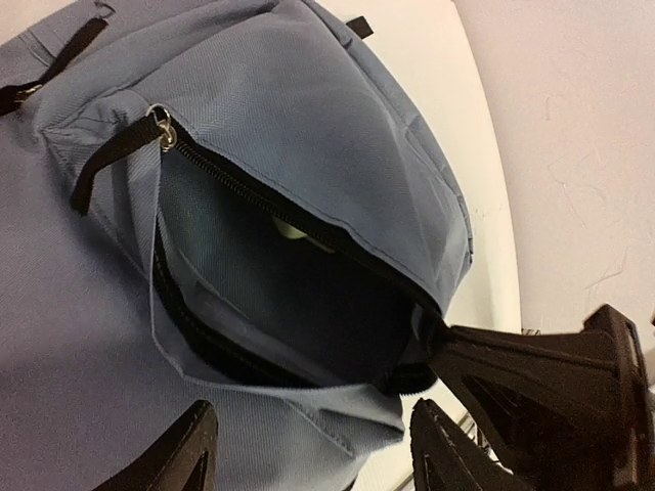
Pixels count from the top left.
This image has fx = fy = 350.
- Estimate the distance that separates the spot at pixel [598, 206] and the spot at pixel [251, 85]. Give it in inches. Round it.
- Around 25 in.
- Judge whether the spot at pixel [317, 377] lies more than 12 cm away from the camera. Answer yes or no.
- Yes.
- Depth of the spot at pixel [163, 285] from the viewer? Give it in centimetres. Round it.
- Around 13 cm.
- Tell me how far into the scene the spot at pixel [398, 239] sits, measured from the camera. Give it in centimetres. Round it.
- Around 14 cm.
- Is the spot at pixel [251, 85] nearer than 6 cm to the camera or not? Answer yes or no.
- No.
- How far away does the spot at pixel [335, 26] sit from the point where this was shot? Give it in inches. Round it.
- Around 9 in.
